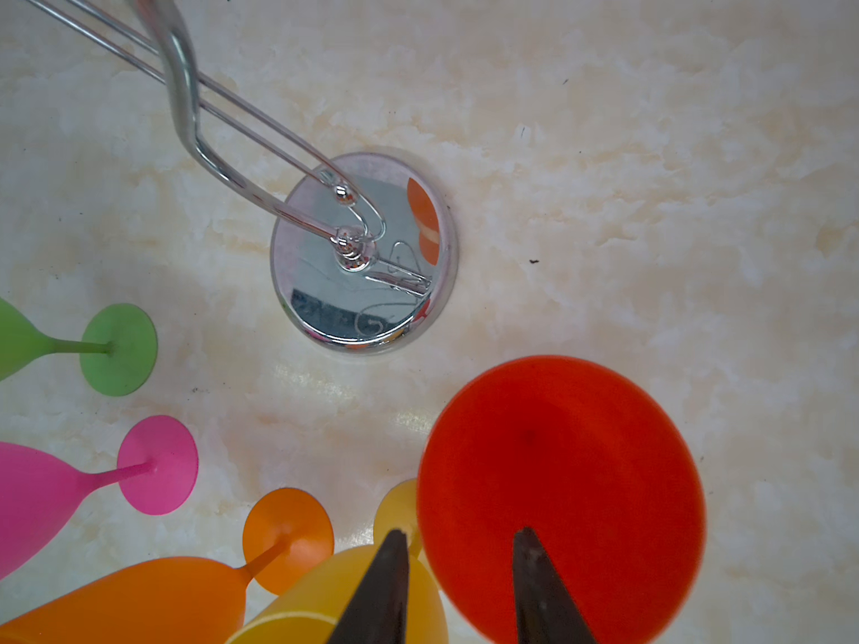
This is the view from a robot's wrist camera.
hand lateral shift for the stem at pixel (62,346):
289 mm to the left
remaining stroke from the fingertips to the stem at pixel (62,346):
188 mm
